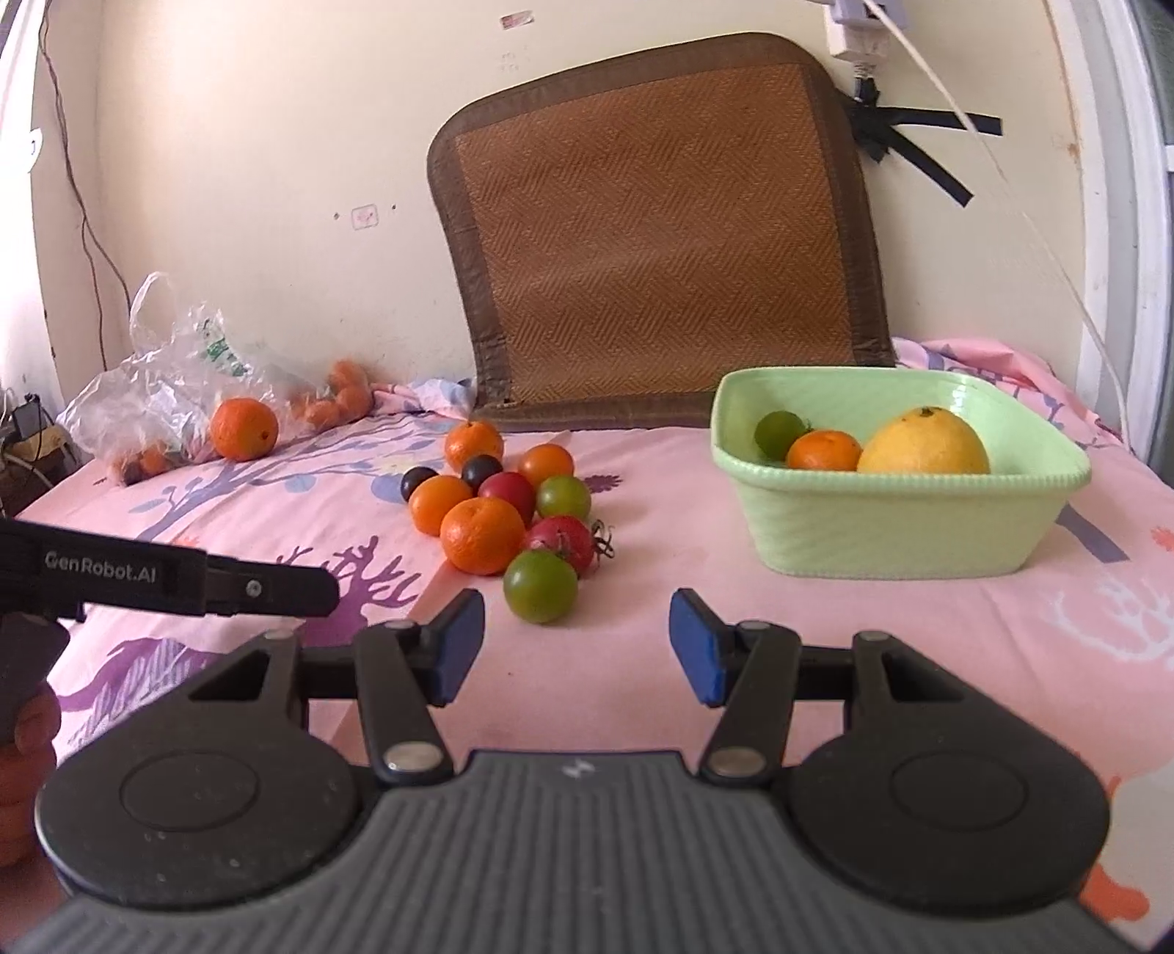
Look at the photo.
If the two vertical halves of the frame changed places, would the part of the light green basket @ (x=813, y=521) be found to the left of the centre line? yes
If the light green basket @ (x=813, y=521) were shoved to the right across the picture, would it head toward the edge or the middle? the edge
